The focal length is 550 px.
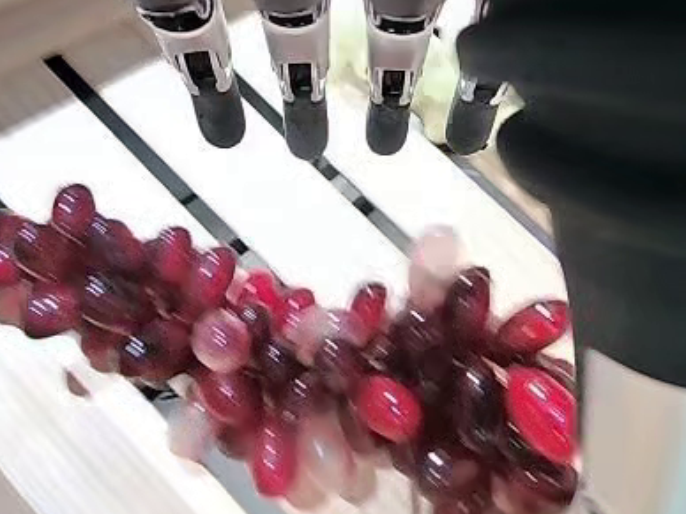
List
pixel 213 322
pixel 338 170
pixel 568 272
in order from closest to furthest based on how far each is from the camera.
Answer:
pixel 568 272 → pixel 213 322 → pixel 338 170

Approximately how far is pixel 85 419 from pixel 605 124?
24.9 centimetres

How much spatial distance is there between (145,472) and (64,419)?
0.141 ft

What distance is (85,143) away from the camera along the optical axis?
0.29m

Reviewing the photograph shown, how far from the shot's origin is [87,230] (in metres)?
0.23

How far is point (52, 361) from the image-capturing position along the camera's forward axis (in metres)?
0.25

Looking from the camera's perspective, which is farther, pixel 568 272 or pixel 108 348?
pixel 108 348

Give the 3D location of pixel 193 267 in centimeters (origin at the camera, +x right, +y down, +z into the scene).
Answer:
(-6.4, 0.5, 23.6)

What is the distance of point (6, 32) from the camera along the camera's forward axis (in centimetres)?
29.3

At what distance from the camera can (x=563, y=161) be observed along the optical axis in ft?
0.20

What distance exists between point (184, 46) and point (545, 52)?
97 mm

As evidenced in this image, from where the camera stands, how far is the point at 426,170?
331 mm

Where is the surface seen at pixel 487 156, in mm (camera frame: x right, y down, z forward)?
(89, -62, 342)

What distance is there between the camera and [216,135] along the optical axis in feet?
0.52

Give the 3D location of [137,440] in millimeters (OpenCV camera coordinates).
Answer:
(-90, 81, 242)

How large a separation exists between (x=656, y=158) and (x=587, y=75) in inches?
0.41

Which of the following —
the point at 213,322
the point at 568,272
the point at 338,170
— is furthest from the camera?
the point at 338,170

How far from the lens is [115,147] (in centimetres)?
29.8

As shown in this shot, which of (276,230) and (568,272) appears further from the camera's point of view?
(276,230)

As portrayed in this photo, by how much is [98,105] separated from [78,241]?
0.12 meters

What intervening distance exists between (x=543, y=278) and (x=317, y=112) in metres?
0.20

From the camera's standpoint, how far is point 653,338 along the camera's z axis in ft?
0.21
